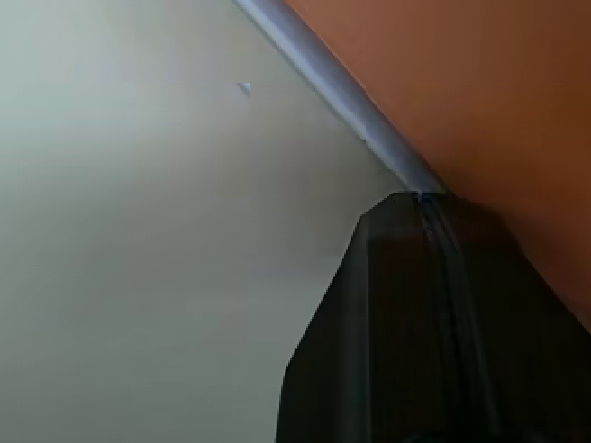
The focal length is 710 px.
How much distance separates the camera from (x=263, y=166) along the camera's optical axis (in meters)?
0.099

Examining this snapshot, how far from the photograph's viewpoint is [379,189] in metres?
0.099

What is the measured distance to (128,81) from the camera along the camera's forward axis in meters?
0.101

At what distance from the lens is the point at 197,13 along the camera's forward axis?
0.099 metres

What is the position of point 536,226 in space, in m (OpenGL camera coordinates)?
(0.029, -0.001, -0.084)

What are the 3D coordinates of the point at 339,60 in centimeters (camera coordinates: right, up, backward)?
(0.6, 2.2, -9.5)

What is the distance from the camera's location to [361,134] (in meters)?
0.099

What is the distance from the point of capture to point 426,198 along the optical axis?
0.267 ft

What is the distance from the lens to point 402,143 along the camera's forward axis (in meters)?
0.095

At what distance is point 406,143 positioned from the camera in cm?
9.4

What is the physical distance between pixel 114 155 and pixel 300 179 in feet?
0.084

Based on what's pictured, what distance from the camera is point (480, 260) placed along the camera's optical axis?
0.072m

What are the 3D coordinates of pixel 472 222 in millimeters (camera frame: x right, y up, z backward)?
(19, 0, -76)
